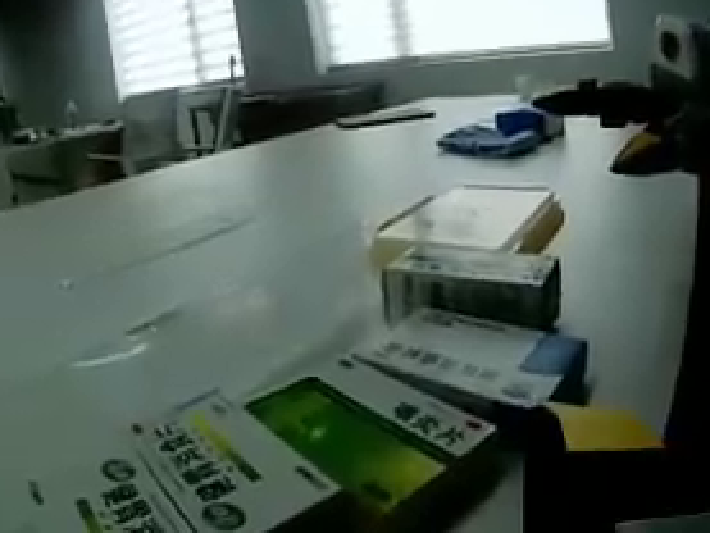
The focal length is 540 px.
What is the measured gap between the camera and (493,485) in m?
0.256

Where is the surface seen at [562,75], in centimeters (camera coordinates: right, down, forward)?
(100.4, -82.0, 229.7)

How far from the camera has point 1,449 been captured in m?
0.285

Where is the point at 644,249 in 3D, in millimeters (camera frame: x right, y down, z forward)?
(294, -3, 492)

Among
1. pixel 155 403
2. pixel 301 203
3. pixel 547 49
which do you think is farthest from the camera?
pixel 547 49

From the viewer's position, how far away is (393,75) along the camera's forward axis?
286.0 centimetres

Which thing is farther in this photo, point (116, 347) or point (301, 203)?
point (301, 203)

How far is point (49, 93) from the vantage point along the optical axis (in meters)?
4.958

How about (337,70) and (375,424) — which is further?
(337,70)

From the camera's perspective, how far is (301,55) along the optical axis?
10.323 ft

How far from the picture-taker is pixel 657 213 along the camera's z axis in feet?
1.892

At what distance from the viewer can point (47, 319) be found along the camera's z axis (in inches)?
19.01

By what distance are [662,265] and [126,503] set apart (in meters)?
0.465

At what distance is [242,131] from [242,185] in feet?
7.549

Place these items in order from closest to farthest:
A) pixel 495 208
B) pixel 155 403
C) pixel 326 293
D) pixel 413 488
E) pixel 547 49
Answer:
pixel 413 488 → pixel 155 403 → pixel 326 293 → pixel 495 208 → pixel 547 49

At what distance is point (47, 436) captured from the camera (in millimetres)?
304

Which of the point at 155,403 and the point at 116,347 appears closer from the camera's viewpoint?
the point at 155,403

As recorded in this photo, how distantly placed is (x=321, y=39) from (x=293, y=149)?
2022 millimetres

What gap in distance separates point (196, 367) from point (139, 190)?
2.492 feet

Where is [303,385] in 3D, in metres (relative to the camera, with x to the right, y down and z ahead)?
(-0.027, 0.069, 0.311)

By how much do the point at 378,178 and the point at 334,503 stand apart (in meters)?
0.753

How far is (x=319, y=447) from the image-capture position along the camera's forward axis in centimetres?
25.8

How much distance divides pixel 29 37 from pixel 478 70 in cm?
505.1
